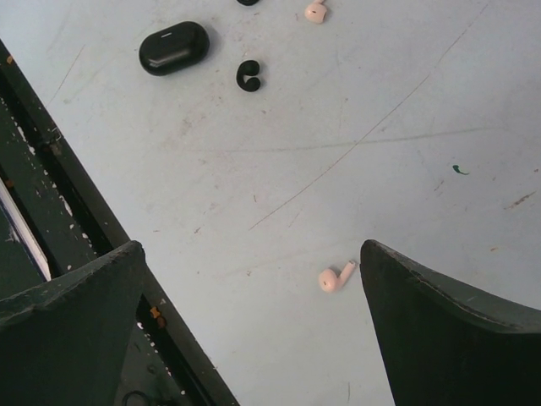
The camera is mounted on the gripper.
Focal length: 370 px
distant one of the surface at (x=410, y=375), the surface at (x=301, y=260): the surface at (x=301, y=260)
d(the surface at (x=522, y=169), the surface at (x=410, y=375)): 23.7 cm
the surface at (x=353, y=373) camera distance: 28.1 cm
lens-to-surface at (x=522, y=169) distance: 27.5 cm
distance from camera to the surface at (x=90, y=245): 33.3 cm
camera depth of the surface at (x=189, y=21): 32.3 cm
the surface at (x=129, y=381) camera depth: 31.0 cm
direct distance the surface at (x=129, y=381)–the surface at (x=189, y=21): 32.3 cm
